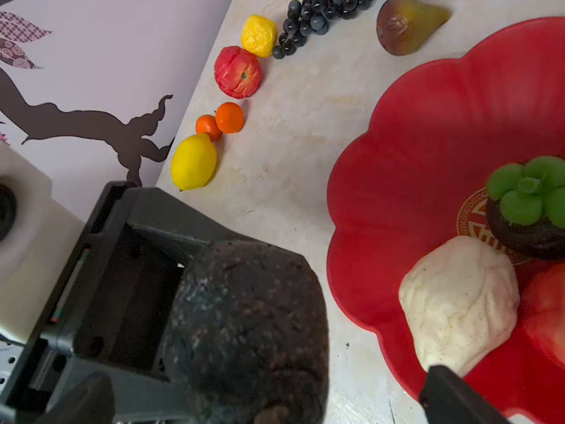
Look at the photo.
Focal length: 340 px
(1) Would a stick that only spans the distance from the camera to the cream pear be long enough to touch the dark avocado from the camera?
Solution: Yes
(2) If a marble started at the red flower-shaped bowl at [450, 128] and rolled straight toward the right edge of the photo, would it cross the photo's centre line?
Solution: No
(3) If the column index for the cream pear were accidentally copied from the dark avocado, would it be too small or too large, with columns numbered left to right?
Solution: Too small
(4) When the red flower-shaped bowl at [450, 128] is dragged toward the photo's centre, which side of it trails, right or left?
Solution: Right
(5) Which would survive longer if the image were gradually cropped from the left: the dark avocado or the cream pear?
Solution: The cream pear
